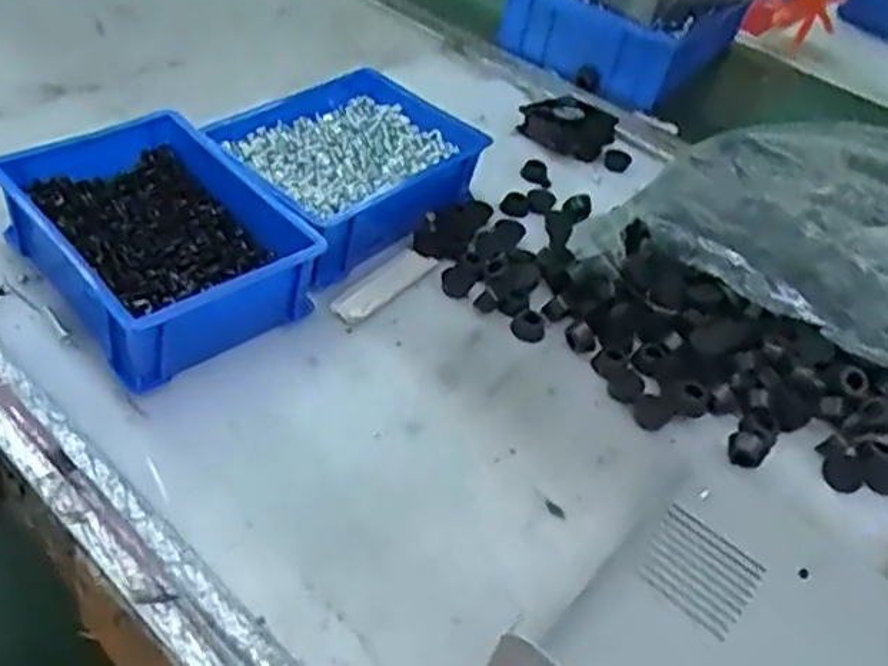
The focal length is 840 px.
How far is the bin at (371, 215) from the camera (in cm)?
67.6
